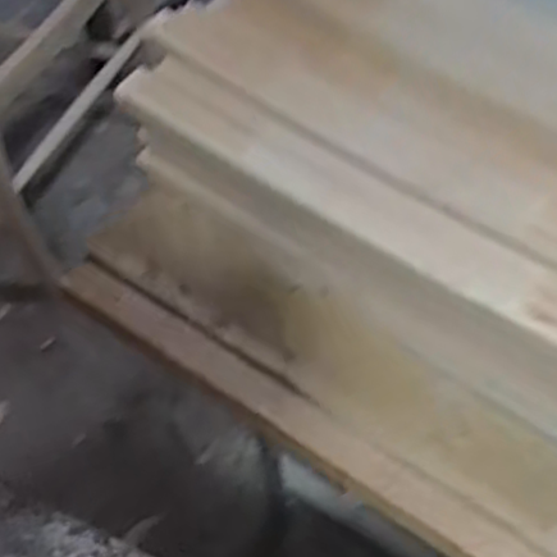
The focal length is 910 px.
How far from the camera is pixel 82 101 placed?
1.581 metres

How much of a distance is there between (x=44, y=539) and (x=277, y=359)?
0.624 feet

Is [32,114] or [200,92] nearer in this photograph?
[200,92]

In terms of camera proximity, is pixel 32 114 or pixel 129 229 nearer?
pixel 129 229

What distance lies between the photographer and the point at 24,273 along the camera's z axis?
155.7 cm

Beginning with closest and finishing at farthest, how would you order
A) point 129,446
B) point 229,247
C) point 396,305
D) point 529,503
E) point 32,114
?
point 529,503, point 396,305, point 229,247, point 129,446, point 32,114

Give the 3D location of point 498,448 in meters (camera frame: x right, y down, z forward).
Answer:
(0.135, 0.104, 0.552)

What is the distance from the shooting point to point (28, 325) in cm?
149.6

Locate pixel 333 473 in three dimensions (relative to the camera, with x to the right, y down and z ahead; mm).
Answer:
(34, 120, 558)

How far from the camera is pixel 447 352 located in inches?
22.81

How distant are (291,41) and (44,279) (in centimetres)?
102.8

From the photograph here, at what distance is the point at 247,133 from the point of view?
23.50 inches

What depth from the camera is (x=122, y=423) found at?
55.67 inches

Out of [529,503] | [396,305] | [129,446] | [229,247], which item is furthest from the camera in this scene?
[129,446]

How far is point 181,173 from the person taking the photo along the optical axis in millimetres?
638

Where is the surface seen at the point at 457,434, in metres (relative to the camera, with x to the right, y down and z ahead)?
(0.111, 0.097, 0.557)

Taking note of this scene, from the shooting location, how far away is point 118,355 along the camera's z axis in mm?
1446

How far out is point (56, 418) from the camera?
1423 millimetres

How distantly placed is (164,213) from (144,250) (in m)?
0.035

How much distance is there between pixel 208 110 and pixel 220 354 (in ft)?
0.529

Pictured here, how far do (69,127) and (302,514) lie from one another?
0.767 meters

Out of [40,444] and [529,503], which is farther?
[40,444]

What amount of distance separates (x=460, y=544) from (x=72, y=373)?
103.0cm
